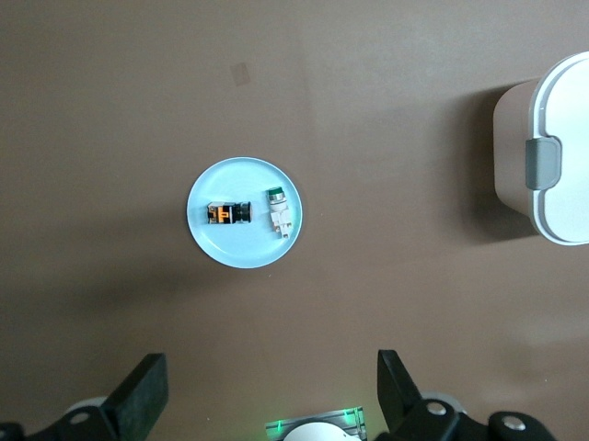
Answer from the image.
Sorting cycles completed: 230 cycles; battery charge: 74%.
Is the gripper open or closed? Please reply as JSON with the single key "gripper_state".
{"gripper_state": "open"}
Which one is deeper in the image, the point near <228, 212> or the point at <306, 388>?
The point at <306, 388>.
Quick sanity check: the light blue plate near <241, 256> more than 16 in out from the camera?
Yes.
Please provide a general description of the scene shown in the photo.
The photo looks down on a plain brownish surface holding a round light blue plate with two small objects on it. A white container with a grey latch sits at the right edge. Black gripper parts are visible along the bottom edge, with a translucent, green-tinted item between them.
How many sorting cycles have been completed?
230 cycles
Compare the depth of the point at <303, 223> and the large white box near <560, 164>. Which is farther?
The point at <303, 223>.
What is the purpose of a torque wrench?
A torque wrench is used to tighten a fastener to a specified torque.
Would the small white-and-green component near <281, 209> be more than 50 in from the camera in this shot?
No.
